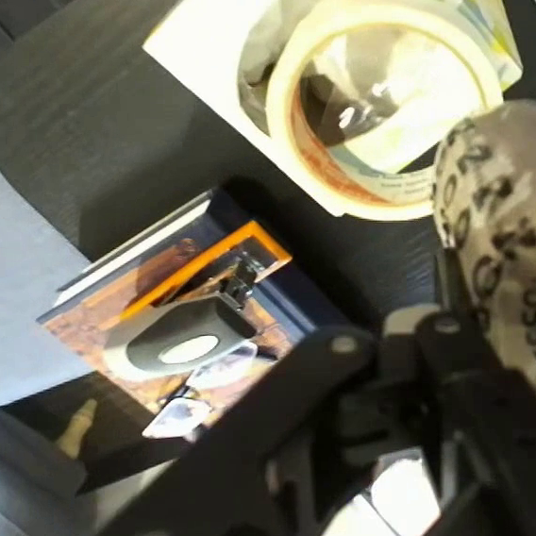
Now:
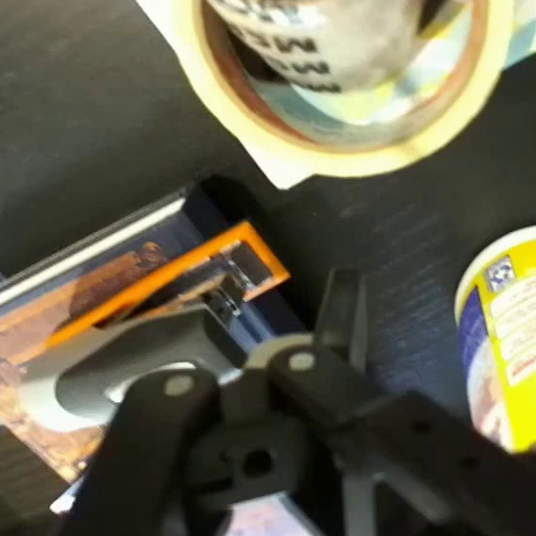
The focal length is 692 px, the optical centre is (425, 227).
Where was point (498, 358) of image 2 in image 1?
hidden
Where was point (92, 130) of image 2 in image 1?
[138, 149]
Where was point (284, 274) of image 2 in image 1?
[287, 257]
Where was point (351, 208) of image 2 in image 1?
hidden
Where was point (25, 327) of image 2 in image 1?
[107, 303]
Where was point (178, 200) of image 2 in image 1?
[205, 202]
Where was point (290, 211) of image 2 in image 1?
[299, 199]
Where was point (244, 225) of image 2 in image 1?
[252, 223]
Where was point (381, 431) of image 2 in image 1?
on the gripper
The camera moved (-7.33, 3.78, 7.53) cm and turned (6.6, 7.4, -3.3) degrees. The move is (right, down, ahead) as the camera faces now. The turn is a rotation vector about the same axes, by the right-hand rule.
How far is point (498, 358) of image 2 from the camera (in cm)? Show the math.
Same point in image 1: hidden, so can't triangulate
Depth ≈ 32.6 cm
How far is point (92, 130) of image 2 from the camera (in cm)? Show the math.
Same point in image 1: (138, 149)
Lens distortion: small
With the camera's turn undone = (138, 149) rotated by (-6.6, -7.4, 3.3) degrees = (33, 207)
Parallax in y = 207 - 130 = 77 px
Pixels from centre = 207 - 227 = -20 px
Depth = (focal length × move down - pixels from centre × move ahead) / parallax = (692 × 3.78 - (-20) × 7.53) / 77 = (2615.76 - (-150.6)) / 77 = 2766.36 / 77 = 35.9 cm
